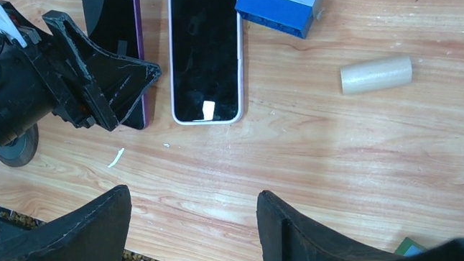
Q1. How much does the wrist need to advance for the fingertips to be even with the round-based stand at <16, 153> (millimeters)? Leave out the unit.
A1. 192

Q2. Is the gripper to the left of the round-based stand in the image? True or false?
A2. False.

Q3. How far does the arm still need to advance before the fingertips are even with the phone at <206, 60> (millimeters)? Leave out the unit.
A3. 187

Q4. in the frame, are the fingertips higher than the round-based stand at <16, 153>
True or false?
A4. False.

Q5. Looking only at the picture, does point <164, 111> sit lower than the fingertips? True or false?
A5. False.

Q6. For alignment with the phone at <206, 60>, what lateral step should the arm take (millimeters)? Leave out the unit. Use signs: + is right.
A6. +7

